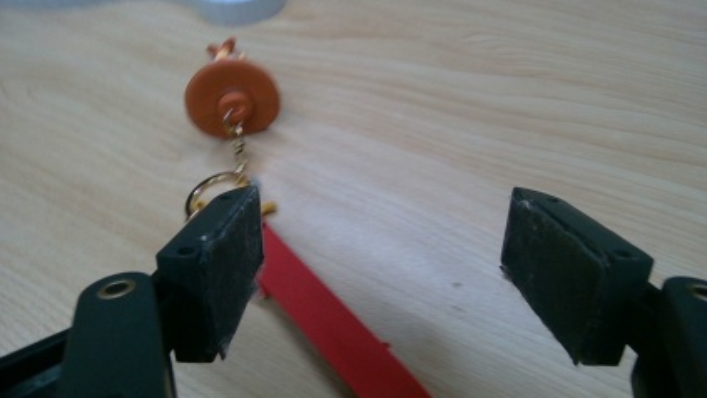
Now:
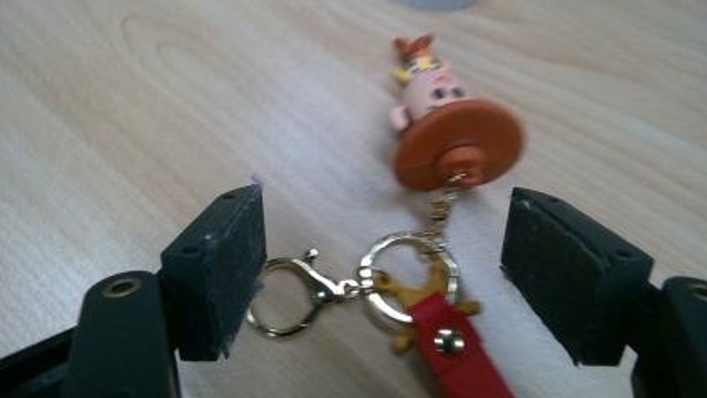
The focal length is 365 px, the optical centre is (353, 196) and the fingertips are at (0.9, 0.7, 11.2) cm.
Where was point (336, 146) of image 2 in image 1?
[168, 125]
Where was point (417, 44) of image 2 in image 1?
[224, 46]
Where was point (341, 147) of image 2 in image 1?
[171, 125]
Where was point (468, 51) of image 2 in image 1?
[270, 44]
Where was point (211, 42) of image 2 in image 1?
[70, 80]
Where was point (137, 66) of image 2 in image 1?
[13, 106]
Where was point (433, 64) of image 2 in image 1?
[228, 54]
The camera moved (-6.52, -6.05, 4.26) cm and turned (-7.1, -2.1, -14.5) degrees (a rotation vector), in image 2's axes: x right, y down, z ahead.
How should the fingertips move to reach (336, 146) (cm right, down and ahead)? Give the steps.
In image 1: (168, 125)
Lens distortion: small
With the camera's turn undone = (168, 125) rotated by (7.1, 2.1, 14.5) degrees = (207, 35)
Shift in x = 207 - 336 = -129 px
Pixels from centre = 207 - 353 = -146 px
Depth = (focal length * move right - pixels from centre * move ahead) / shift = (365 * (-6.52) - (-146) * 4.26) / (-129) = (-2379.8 - (-621.96)) / (-129) = -1757.84 / (-129) = 13.6 cm
Right of the camera = (x - centre x) * depth / focal length = (336 - 353) * 13.6 / 365 = -0.6 cm
Down from the camera = (y - centre y) * depth / focal length = (146 - 196) * 13.6 / 365 = -1.9 cm
Offset = (right, down, depth) - fingertips = (-0.6, -1.9, 13.6) - (0.9, 0.7, 11.2) = (-1.5, -2.6, 2.4) cm
Is that point where the fingertips would close? no
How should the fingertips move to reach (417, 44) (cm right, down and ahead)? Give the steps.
In image 1: (224, 46)
Lens distortion: small
With the camera's turn undone = (224, 46) rotated by (7.1, 2.1, 14.5) degrees = (280, -36)
Shift in x = 280 - 417 = -137 px
Pixels from centre = 280 - 353 = -73 px
Depth = (focal length * move right - pixels from centre * move ahead) / shift = (365 * (-6.52) - (-73) * 4.26) / (-137) = (-2379.8 - (-310.98)) / (-137) = -2068.82 / (-137) = 15.1 cm
Right of the camera = (x - centre x) * depth / focal length = (417 - 353) * 15.1 / 365 = 2.6 cm
Down from the camera = (y - centre y) * depth / focal length = (44 - 196) * 15.1 / 365 = -6.3 cm
Offset = (right, down, depth) - fingertips = (2.6, -6.3, 15.1) - (0.9, 0.7, 11.2) = (1.7, -7.0, 3.9) cm
Is that point where the fingertips would close? no
